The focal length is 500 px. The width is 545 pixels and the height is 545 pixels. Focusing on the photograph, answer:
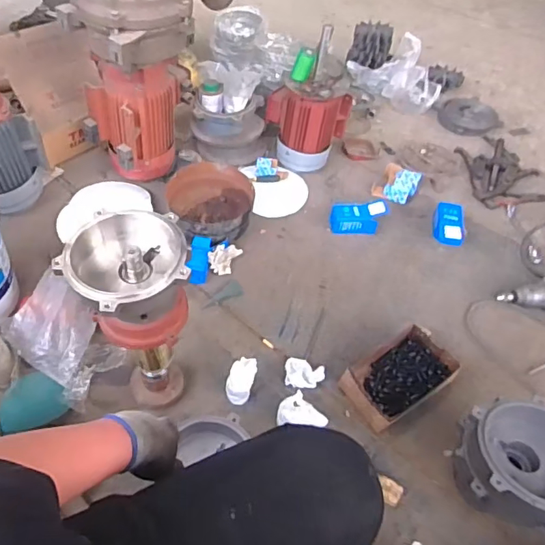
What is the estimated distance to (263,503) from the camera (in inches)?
18.08

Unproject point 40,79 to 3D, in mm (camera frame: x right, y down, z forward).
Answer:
(-732, -611, 1453)

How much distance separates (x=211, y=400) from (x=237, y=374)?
0.274ft

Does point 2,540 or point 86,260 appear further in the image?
point 86,260

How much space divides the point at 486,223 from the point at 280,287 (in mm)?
677

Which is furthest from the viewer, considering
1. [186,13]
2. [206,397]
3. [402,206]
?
[402,206]

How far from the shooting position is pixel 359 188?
5.242 ft

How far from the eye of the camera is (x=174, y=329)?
2.740ft

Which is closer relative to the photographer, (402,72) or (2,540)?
(2,540)

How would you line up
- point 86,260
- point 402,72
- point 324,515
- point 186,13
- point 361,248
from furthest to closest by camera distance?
point 402,72
point 361,248
point 186,13
point 86,260
point 324,515

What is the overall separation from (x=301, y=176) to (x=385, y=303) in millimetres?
524

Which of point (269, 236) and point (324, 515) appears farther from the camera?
point (269, 236)

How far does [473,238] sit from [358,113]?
65.4cm

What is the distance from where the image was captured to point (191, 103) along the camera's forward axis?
1.511 m

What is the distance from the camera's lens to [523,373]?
4.076 ft

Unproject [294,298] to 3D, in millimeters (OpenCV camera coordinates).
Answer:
(47, 65, 1296)

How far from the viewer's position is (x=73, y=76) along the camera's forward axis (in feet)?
4.929

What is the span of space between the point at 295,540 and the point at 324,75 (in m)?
1.294

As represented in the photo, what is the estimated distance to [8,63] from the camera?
1.386m

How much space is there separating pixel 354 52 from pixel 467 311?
1157 millimetres

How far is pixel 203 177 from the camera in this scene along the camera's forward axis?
142.7 centimetres

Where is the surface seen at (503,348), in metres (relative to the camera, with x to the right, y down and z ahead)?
(0.530, 0.176, 1.281)

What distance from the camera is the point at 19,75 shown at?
1.414 metres
